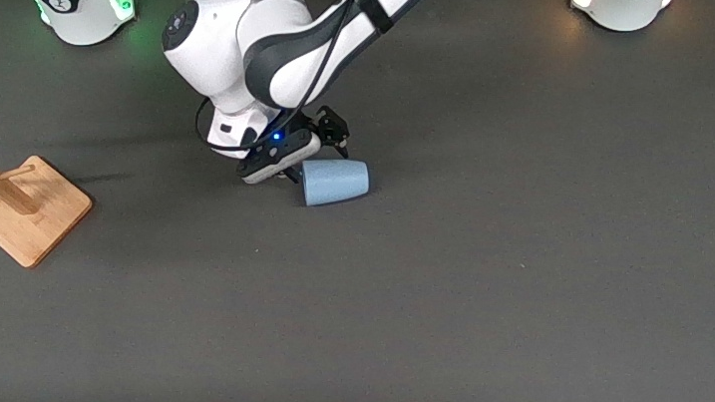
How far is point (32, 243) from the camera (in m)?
1.111
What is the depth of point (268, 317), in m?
1.067
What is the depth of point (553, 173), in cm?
113.2
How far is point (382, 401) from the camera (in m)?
1.013
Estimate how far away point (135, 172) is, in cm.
116.9
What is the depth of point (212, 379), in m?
1.033
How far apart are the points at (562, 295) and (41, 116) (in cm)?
98.6
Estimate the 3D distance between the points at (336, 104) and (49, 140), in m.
0.532
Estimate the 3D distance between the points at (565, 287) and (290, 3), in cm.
63.5
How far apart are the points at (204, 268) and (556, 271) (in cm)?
58.6
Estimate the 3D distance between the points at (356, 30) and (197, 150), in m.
0.548
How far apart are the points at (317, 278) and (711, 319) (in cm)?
63.0
